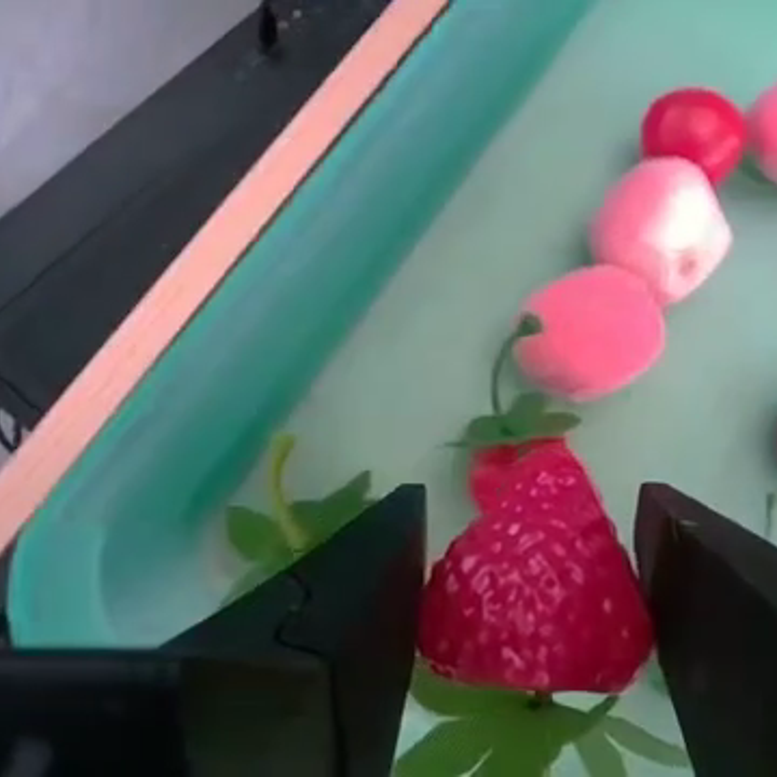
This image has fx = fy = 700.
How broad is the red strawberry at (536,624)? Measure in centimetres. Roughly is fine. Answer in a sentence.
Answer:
The real width of the red strawberry at (536,624) is roughly 3 cm.
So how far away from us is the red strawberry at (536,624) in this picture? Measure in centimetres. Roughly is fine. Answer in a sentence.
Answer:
In this image, the depth of the red strawberry at (536,624) is roughly 9 cm.
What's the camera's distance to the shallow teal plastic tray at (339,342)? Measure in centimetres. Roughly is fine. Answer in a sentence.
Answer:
The shallow teal plastic tray at (339,342) is at a depth of 16 cm.
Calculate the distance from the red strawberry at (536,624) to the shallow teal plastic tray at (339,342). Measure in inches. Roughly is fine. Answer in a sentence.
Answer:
distance from the red strawberry at (536,624) to the shallow teal plastic tray at (339,342) is roughly 4 in
